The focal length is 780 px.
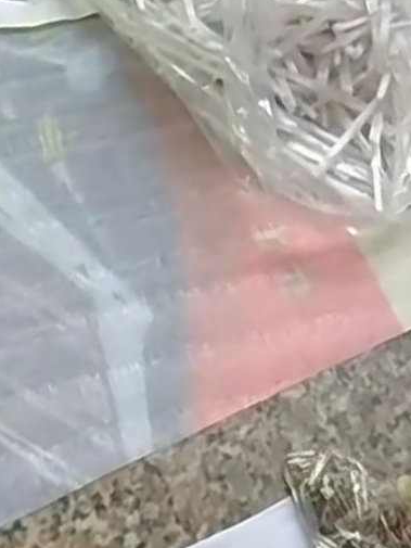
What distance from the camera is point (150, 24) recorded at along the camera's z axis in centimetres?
37.1

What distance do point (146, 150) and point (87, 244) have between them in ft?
0.206

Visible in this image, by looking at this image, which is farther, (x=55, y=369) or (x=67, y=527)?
(x=55, y=369)

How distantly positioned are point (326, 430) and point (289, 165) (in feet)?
0.440

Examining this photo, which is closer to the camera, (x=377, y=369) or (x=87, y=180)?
(x=377, y=369)

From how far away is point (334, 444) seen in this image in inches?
12.07

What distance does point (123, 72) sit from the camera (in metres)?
0.421

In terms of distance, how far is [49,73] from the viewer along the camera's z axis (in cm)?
41.6

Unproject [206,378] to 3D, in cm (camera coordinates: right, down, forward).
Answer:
(0.0, 4.4, 34.4)

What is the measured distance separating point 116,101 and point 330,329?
0.166 metres

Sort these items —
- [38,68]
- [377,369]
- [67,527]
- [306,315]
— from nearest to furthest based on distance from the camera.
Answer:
[67,527] < [377,369] < [306,315] < [38,68]

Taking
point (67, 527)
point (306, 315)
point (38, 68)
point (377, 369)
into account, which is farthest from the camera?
point (38, 68)

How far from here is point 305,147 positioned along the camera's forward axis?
38.7cm

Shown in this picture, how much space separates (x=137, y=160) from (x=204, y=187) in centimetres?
3.8

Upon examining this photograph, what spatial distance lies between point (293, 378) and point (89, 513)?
10.4 centimetres

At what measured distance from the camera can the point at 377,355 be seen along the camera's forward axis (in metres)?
0.323

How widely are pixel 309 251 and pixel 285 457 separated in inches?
4.34

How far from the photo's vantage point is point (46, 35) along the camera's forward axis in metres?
0.424

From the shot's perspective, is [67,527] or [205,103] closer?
[67,527]

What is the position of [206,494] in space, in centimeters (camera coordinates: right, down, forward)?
(0.0, 8.0, 29.6)

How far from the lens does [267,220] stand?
380 millimetres

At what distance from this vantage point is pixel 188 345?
350 millimetres

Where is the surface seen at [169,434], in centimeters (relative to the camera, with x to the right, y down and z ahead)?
(-1.5, 6.6, 33.5)
